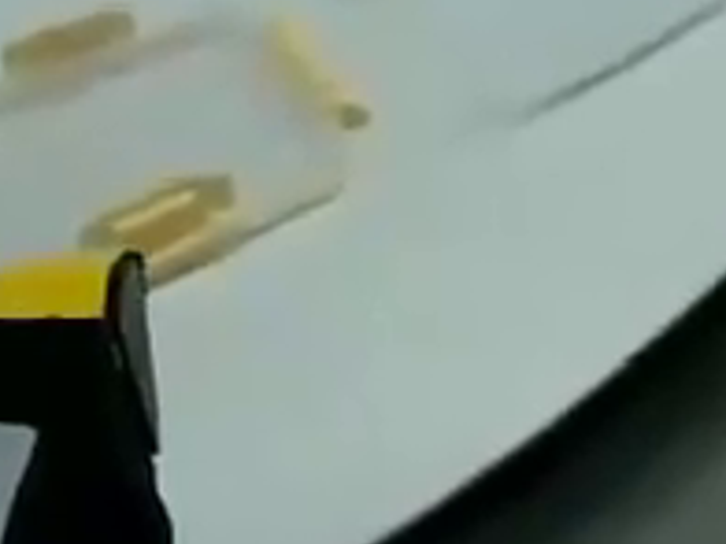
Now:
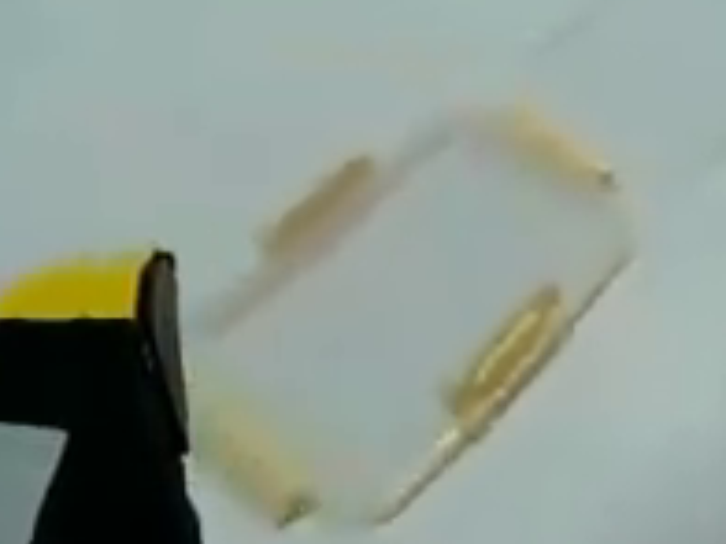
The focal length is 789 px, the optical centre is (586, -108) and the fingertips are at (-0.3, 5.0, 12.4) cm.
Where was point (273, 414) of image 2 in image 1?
out of view
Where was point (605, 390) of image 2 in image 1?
[256, 308]
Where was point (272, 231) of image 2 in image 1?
[16, 46]
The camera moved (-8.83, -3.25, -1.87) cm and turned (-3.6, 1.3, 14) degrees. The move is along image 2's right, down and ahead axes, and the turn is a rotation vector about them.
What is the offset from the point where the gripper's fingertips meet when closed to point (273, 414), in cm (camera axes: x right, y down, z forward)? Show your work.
Match in image 1: out of view, so can't triangulate
Depth by eye ≈ 22.7 cm
Right of the camera ≈ -11.6 cm
Down from the camera ≈ 19.3 cm
From the fingertips = (right, down, depth) − fingertips = (-11.6, 19.3, 22.7) − (-0.3, 5.0, 12.4) = (-11.3, 14.3, 10.3) cm
Between the fingers? no
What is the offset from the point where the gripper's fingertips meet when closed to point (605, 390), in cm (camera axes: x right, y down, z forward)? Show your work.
Match in image 1: (256, 308)
Lens distortion: too large to triangulate
Depth by eye ≈ 24.8 cm
Right of the camera ≈ 0.7 cm
Down from the camera ≈ 18.3 cm
From the fingertips = (right, down, depth) − fingertips = (0.7, 18.3, 24.8) − (-0.3, 5.0, 12.4) = (1.0, 13.3, 12.4) cm
Between the fingers? no
